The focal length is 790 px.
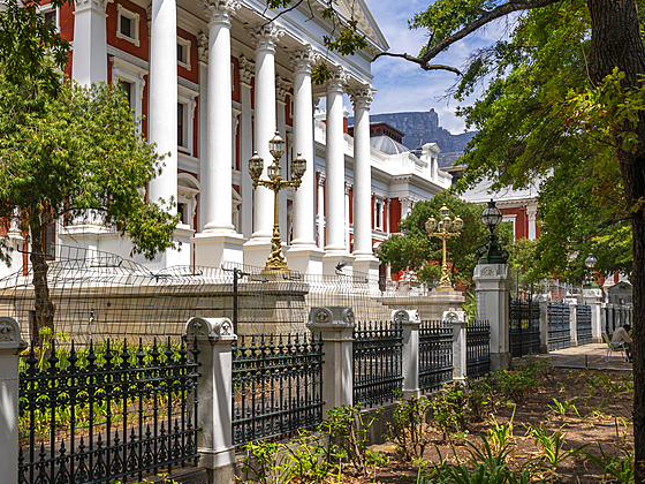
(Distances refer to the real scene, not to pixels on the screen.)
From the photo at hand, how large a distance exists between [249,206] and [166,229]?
1678 cm

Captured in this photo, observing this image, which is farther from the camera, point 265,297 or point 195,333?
point 265,297

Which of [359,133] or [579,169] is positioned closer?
[579,169]

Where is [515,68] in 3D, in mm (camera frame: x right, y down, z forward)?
(4180, -3786, 17462)

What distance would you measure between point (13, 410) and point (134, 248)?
1747 centimetres

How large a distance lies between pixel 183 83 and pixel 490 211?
17.8 metres

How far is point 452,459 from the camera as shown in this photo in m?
9.44

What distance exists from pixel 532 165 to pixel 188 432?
10120 millimetres

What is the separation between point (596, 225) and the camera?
2236 cm

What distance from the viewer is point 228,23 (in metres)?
28.4

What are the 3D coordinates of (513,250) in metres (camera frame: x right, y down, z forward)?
(12.84, 0.52, 55.21)

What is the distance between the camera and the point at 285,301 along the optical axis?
17.7 m

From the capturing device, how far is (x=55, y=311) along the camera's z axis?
57.1ft

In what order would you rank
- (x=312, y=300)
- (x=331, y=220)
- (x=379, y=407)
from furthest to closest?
(x=331, y=220)
(x=312, y=300)
(x=379, y=407)

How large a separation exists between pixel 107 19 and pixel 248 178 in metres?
10.2

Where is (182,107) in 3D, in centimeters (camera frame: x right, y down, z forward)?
(-593, -568, 3292)

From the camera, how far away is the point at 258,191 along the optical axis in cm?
3289

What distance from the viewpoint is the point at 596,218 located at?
22.0m

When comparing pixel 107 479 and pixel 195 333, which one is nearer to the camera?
pixel 107 479

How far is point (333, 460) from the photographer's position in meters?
8.85

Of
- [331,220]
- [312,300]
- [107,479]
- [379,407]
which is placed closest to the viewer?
[107,479]

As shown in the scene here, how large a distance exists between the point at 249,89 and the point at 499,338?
22383 millimetres

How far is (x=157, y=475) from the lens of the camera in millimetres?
6562
